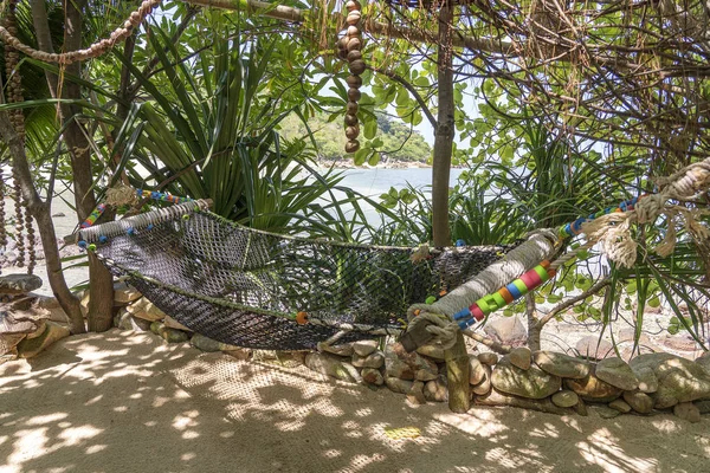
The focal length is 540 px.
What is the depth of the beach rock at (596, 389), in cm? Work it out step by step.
Edges: (563, 380), (622, 392)
Real size: about 17.8 cm
Size in pixels = sqrt((622 - 563)^2 + (392 - 380)^2) = 60 px
Distance from the camera = focal length * real size / size in pixels = 540 * 17.8 / 60 = 160.2 cm
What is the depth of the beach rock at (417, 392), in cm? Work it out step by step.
Edges: (416, 381), (416, 404)
Real size: about 7.3 cm
Size in pixels = 404 - 381 = 23 px
Distance from the camera = focal length * real size / size in pixels = 540 * 7.3 / 23 = 171.4 cm
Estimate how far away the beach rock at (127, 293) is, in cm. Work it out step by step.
Edges: (113, 295), (141, 295)
Real size: about 10.9 cm
Size in pixels = 141 - 113 = 28 px
Distance from the camera = focal length * real size / size in pixels = 540 * 10.9 / 28 = 210.2 cm
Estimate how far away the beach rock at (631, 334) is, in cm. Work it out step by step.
Edges: (617, 335), (649, 336)
Real size: about 22.8 cm
Size in pixels = sqrt((649 - 617)^2 + (336 - 335)^2) = 32 px
Distance from the camera = focal length * real size / size in pixels = 540 * 22.8 / 32 = 384.8 cm
